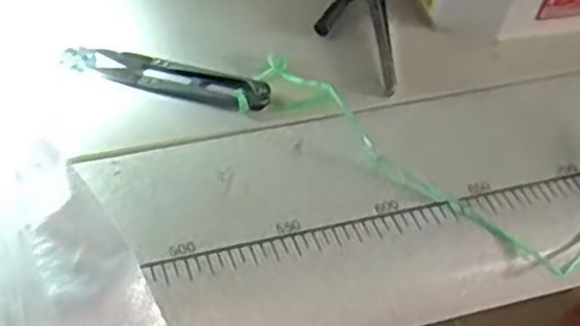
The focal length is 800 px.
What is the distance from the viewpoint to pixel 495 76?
46.0 centimetres

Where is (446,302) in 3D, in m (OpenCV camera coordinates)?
(0.071, 0.064, 0.373)

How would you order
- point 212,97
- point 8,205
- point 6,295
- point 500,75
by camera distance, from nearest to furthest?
point 6,295 → point 8,205 → point 212,97 → point 500,75

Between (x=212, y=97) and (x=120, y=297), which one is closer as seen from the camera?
(x=120, y=297)

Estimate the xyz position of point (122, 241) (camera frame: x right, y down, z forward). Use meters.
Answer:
(-0.071, 0.033, 0.334)

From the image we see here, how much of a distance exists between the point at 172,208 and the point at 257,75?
0.323 ft

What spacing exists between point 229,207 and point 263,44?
120mm

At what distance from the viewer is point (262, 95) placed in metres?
0.409

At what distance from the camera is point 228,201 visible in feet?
1.223

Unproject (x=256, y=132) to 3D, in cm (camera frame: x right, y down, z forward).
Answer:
(-1.7, -1.5, 40.2)

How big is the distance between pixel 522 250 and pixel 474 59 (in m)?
0.127

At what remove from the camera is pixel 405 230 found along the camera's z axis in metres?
0.374

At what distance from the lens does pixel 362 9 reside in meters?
0.467

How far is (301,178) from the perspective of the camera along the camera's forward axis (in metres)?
0.388

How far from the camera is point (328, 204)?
379 millimetres

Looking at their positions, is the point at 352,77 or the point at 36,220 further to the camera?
the point at 352,77

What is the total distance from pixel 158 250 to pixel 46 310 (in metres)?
0.058

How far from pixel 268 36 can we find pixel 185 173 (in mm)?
113

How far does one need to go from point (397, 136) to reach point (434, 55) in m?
0.070

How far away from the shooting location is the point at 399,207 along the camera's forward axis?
0.381m

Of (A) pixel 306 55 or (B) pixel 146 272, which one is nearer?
(B) pixel 146 272

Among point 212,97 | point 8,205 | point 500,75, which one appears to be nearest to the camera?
point 8,205

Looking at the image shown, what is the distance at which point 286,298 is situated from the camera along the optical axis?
0.355 meters
